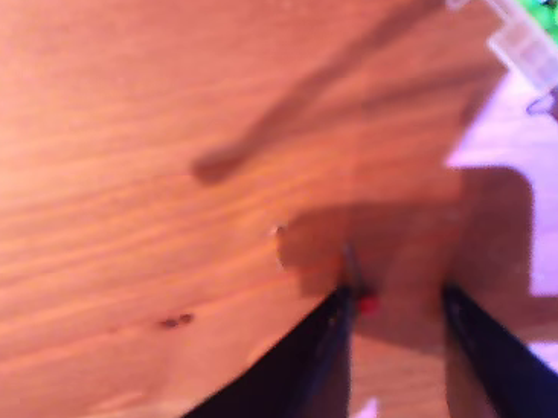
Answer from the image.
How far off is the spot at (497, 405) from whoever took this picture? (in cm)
~8.8 centimeters.

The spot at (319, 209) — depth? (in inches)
~5.0 inches.

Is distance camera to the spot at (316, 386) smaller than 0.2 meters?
Yes.

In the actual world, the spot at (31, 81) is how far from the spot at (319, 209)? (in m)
~0.054 meters.

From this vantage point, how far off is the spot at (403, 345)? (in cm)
~13.5 centimeters.

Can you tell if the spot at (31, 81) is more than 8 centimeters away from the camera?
Yes.

